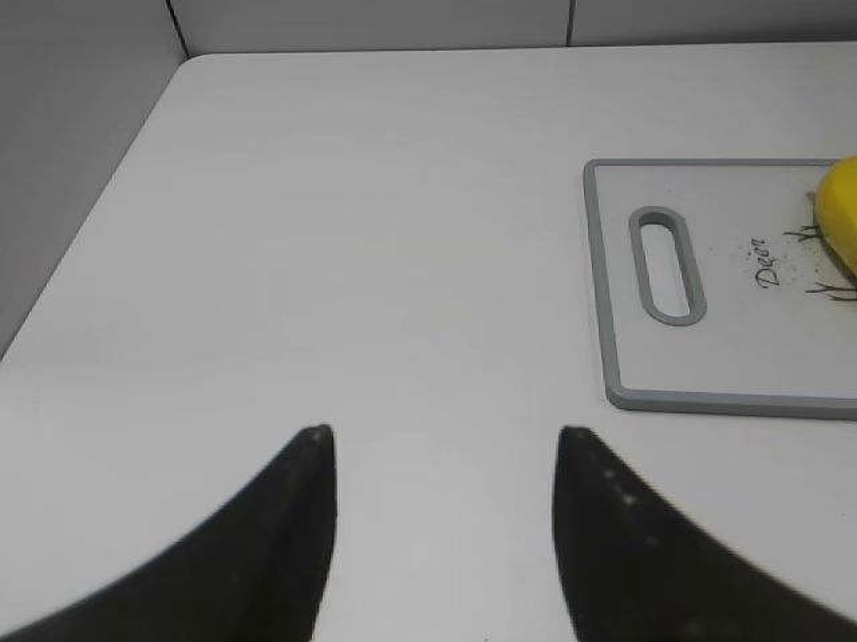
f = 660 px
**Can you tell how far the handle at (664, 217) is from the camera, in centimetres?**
48.2

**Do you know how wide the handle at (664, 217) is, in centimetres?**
4.0

